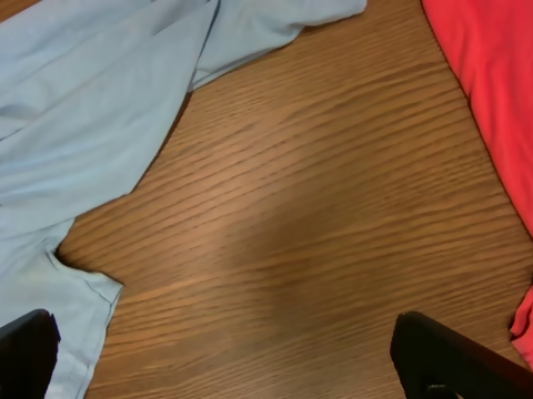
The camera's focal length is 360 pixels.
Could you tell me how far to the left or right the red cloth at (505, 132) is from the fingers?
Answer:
right: 9.5 inches
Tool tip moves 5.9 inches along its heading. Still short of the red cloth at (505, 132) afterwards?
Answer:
yep
